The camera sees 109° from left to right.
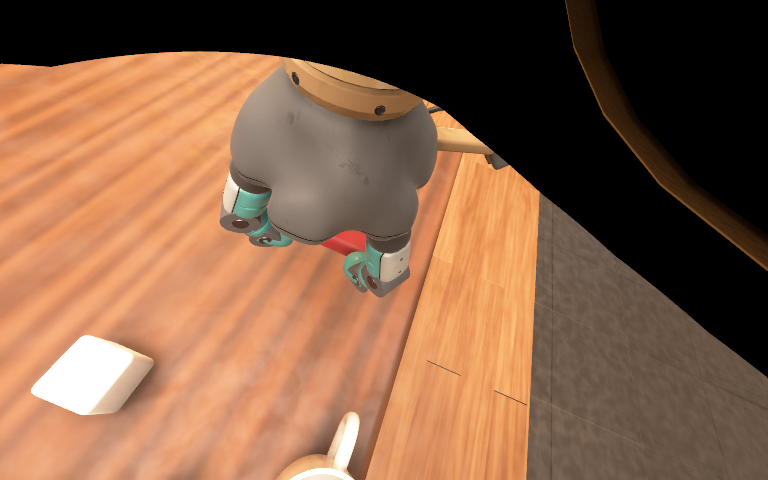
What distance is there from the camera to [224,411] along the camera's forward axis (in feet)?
0.81

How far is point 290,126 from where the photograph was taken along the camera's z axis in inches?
4.22

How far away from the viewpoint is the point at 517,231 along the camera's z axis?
1.49 m

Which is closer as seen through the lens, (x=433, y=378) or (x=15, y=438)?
(x=15, y=438)

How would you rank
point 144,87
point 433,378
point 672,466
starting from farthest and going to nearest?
1. point 672,466
2. point 433,378
3. point 144,87

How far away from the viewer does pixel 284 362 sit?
0.28 m

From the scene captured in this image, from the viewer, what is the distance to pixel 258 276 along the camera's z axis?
31.2cm

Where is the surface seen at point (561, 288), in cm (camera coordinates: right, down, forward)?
(88.4, 24.1, 138.0)

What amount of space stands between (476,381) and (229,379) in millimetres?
1012

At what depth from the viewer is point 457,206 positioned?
146.4cm

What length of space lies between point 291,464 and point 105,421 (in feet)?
0.51

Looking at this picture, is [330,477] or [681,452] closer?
[330,477]

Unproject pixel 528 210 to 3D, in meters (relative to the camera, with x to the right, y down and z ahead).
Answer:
(0.829, -0.169, 1.589)

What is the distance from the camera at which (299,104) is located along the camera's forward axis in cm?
10.2

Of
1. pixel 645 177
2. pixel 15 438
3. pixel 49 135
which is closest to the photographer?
pixel 645 177

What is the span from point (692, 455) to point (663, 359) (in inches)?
14.67

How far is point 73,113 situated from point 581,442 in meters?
1.62

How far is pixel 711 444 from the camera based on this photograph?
117.1cm

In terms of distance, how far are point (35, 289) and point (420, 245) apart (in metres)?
0.40

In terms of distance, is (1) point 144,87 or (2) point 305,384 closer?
(2) point 305,384

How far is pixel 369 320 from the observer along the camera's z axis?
1.047ft

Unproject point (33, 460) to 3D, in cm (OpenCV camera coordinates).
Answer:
(-26.1, 16.4, 20.6)

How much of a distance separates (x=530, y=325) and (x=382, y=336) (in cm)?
114.8
